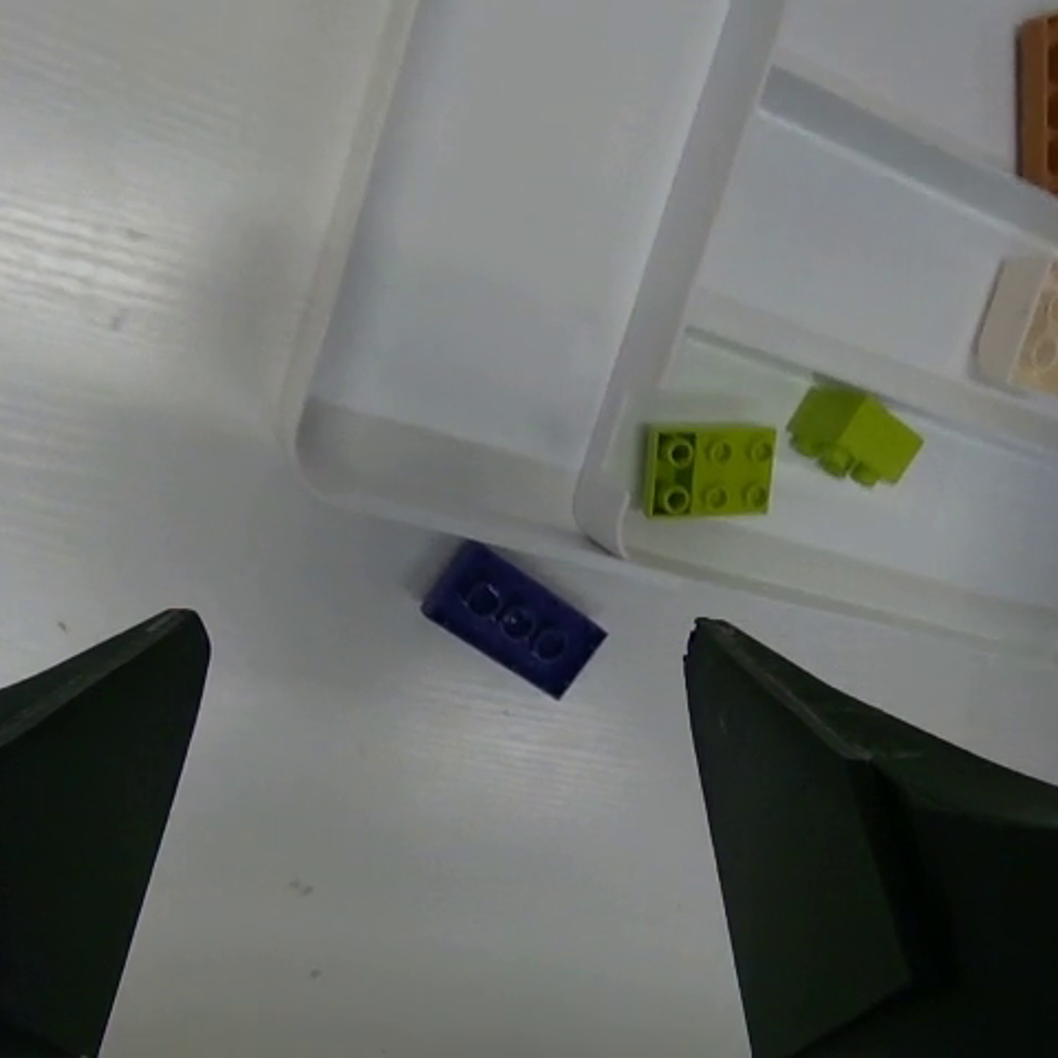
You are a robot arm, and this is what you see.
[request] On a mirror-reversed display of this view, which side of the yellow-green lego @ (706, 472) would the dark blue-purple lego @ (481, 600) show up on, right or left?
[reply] right
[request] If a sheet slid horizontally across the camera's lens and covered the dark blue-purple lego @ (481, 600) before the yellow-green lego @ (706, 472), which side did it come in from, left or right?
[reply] left
